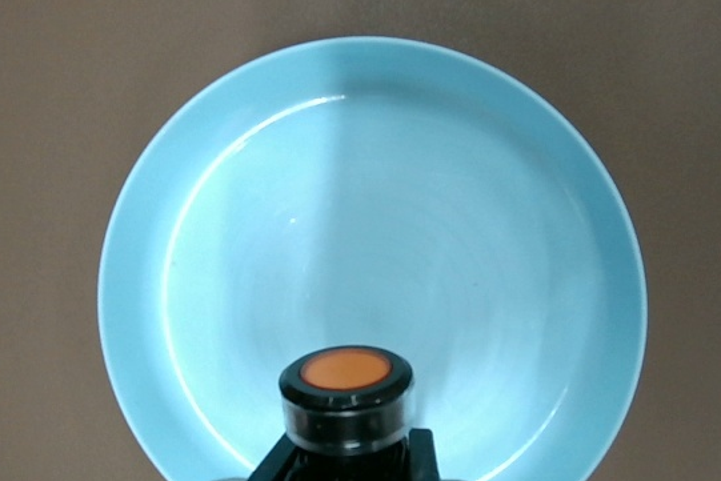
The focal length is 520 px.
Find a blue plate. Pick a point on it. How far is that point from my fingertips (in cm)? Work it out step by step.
Where the fingertips would meet: pixel (354, 475), depth ≈ 16.4 cm
Blue plate: pixel (375, 191), depth ≈ 17.9 cm
Ahead = object depth - fingertip depth = 17.9 - 16.4 = 1.5 cm
Right of the fingertips ≈ 0.6 cm
Down from the fingertips ≈ -9.3 cm
Distance = sqrt(ahead^2 + right^2 + down^2) = sqrt(1.5^2 + 0.6^2 + (-9.3)^2) = 9.4 cm
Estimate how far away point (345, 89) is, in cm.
17.1
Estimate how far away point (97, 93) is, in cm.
18.8
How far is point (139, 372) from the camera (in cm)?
18.9
